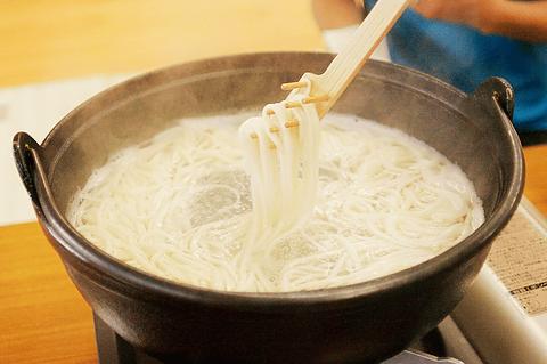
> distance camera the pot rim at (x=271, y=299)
53.2 centimeters.
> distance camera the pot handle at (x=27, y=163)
62.6 centimeters.
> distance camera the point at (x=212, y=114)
89.1 centimeters.
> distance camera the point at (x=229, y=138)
88.9 centimeters.
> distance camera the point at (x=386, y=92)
82.6 centimeters.
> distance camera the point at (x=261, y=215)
74.2 centimeters.
